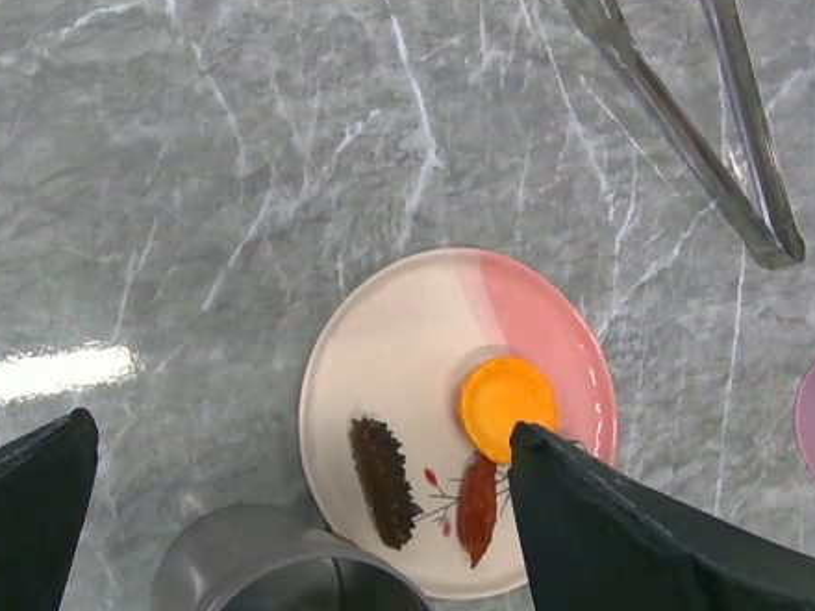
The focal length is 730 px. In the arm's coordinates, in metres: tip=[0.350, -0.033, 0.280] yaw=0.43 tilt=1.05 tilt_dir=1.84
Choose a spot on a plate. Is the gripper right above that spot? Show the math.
Plate: pixel (395, 354)
Spot straight below the gripper: (187, 448)
Offset right in the picture ≈ 0.119 m
Offset up in the picture ≈ 0.058 m
Picture right, in the arm's axes = (cos(yaw), sin(yaw)) = (cos(0.43), sin(0.43)) = (0.909, 0.417)
Picture up, in the arm's axes = (-sin(yaw), cos(yaw)) = (-0.417, 0.909)
Move = offset right × picture right + offset up × picture up = 0.119 × (0.909, 0.417) + 0.058 × (-0.417, 0.909) = (0.084, 0.102) m
Goal = tip + move = (0.350, -0.033) + (0.084, 0.102) = (0.434, 0.069) m
Distance to move = √(0.084² + 0.102²) = 0.132 m
Lined up (within 0.02 m)? 0.132 ≥ 0.02, so no
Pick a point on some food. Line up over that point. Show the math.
Food: pixel (378, 460)
Spot straight below the gripper: (187, 448)
Offset right in the picture ≈ 0.103 m
Offset up in the picture ≈ -0.005 m
Picture right, in the arm's axes = (cos(yaw), sin(yaw)) = (cos(0.43), sin(0.43)) = (0.909, 0.417)
Picture up, in the arm's axes = (-sin(yaw), cos(yaw)) = (-0.417, 0.909)
Move = offset right × picture right + offset up × picture up = 0.103 × (0.909, 0.417) + (-0.005) × (-0.417, 0.909) = (0.096, 0.038) m
Goal = tip + move = (0.350, -0.033) + (0.096, 0.038) = (0.446, 0.005) m
Distance to move = √(0.096² + 0.038²) = 0.103 m
Lined up before moving (within 0.02 m)? 0.103 ≥ 0.02, so no
